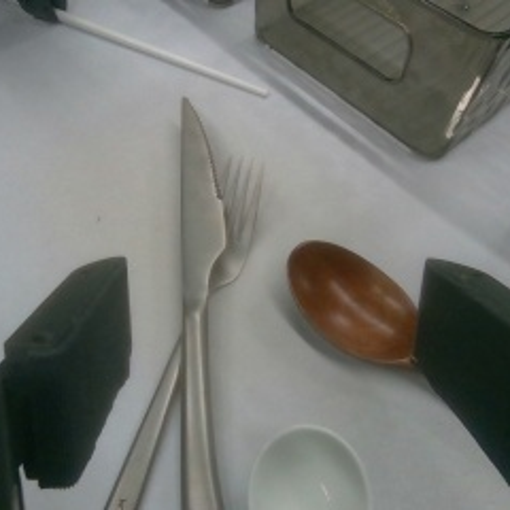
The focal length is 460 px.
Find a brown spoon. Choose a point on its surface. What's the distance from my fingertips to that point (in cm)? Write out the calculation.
Where the fingertips would meet: at (267, 282), depth ≈ 11.2 cm
Brown spoon: at (349, 298), depth ≈ 19.2 cm
Forward = object depth − fingertip depth = 19.2 − 11.2 = 8.0 cm
Right of the fingertips ≈ 4.0 cm
Down from the fingertips ≈ 1.1 cm
Total distance = √(forward² + right² + down²) = √(8.0² + 4.0² + 1.1²) = 9.0 cm
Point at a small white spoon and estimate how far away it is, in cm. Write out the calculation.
Position in the image: (311, 470)
Edges: (253, 467), (362, 467)
Size in pixels = 362 − 253 = 109 px
Physical size ≈ 3.8 cm
Distance from the camera = focal length × physical size / size in pixels = 460 × 3.8 / 109 = 16.0 cm
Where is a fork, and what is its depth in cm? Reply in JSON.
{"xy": [234, 226], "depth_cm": 22.9}
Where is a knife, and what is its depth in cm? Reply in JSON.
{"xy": [200, 256], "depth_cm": 20.8}
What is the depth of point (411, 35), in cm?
21.0
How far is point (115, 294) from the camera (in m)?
0.09
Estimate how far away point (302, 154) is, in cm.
25.7
